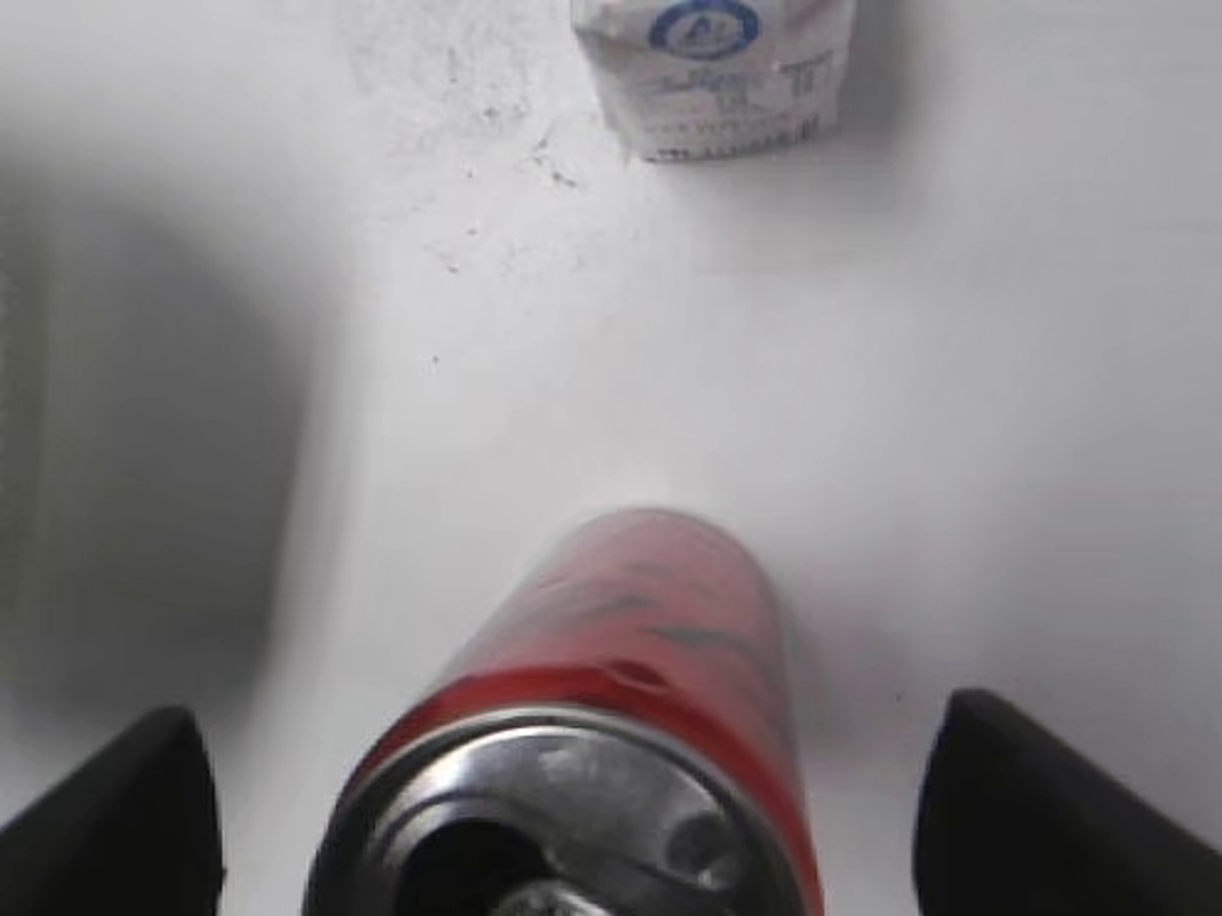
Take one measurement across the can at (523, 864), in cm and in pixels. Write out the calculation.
True size ~ 5.3 cm
Edge pixels: (308, 897), (806, 821)
Size in pixels = sqrt((806 - 308)**2 + (897 - 821)**2) = 504 px
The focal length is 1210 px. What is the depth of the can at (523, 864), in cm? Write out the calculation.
Depth = focal length * true size / size in pixels = 1210 * 5.3 / 504 = 12.7 cm
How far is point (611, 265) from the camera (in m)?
0.249
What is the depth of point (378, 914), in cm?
12.7
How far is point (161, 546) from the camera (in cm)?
27.1
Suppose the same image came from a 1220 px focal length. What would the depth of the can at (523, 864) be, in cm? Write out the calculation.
Depth = focal length * true size / size in pixels = 1220 * 5.3 / 504 = 12.8 cm
